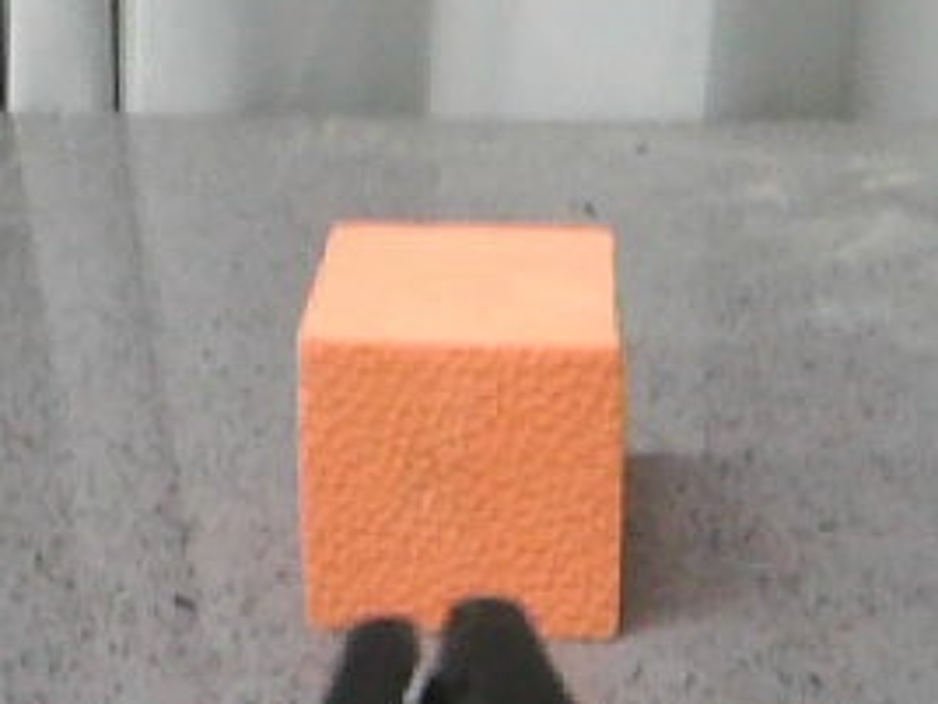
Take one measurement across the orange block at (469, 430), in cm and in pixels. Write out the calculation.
True size ≈ 5.8 cm
Edges: (302, 430), (624, 430)
Size in pixels = 624 − 302 = 322 px
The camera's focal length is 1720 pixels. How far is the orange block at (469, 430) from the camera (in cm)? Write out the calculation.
Depth = focal length × true size / size in pixels = 1720 × 5.8 / 322 = 31.0 cm
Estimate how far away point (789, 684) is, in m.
0.310
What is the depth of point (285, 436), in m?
0.406
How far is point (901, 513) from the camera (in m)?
0.369
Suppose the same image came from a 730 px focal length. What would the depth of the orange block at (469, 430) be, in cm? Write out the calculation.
Depth = focal length × true size / size in pixels = 730 × 5.8 / 322 = 13.1 cm
